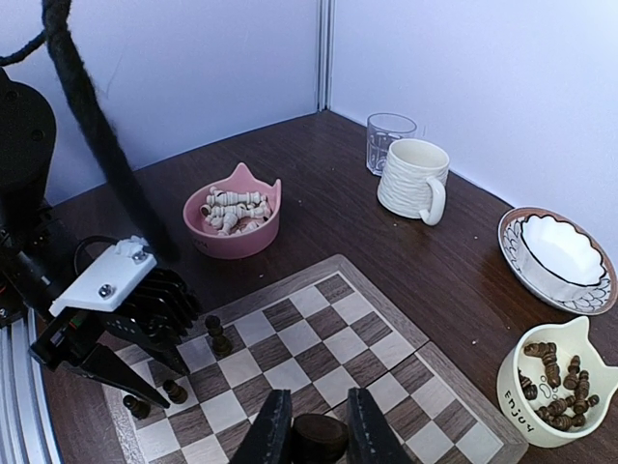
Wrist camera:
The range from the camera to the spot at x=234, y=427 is 0.221 m.
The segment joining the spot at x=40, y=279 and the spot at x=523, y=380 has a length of 0.394 m.
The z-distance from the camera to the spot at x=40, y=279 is 0.146 m.
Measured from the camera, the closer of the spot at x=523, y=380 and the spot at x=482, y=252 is the spot at x=523, y=380.
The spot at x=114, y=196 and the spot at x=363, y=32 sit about 0.608 m from each other.
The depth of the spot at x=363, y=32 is 0.632 m.
